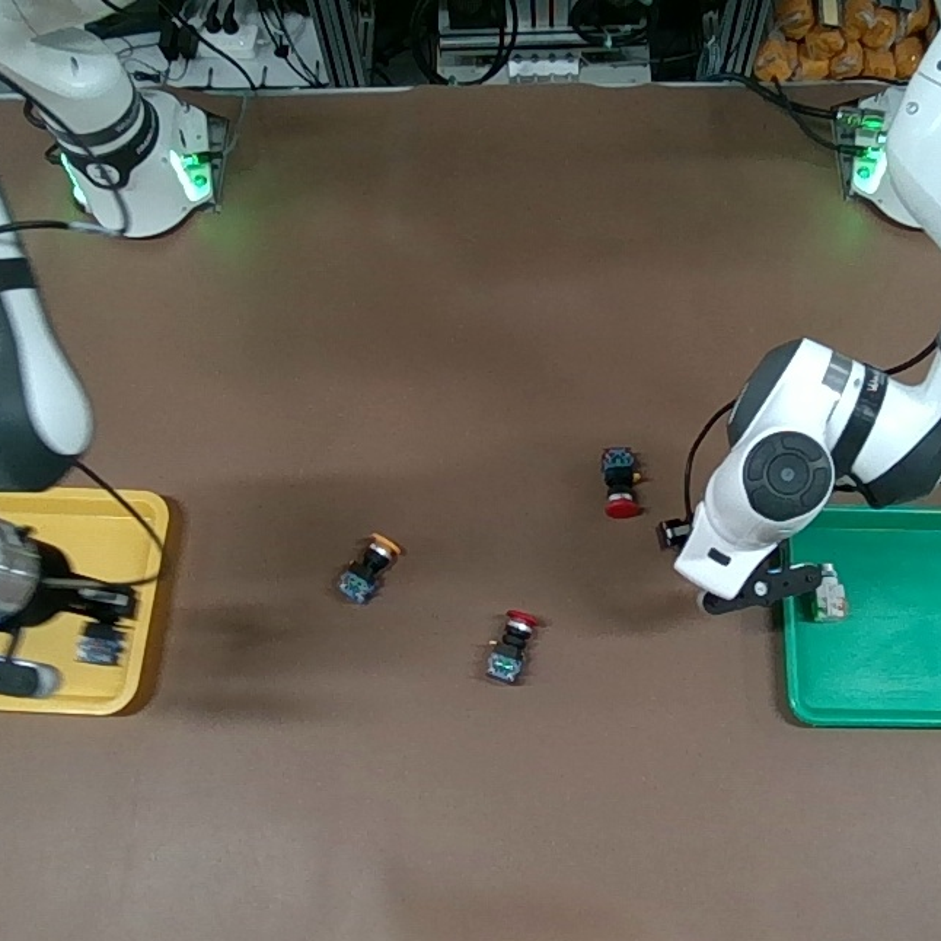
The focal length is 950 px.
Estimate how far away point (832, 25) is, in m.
2.121
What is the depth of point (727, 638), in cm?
108.3
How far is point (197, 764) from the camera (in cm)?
104.4
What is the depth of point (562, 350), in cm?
121.1
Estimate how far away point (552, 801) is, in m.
1.019
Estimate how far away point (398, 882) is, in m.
0.994
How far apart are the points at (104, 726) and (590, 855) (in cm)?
55.2
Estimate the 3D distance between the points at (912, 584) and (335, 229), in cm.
86.5
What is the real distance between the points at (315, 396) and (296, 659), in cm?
33.6
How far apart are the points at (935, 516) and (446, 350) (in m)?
0.625
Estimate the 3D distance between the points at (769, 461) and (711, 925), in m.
0.517
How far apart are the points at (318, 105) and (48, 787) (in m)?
0.966
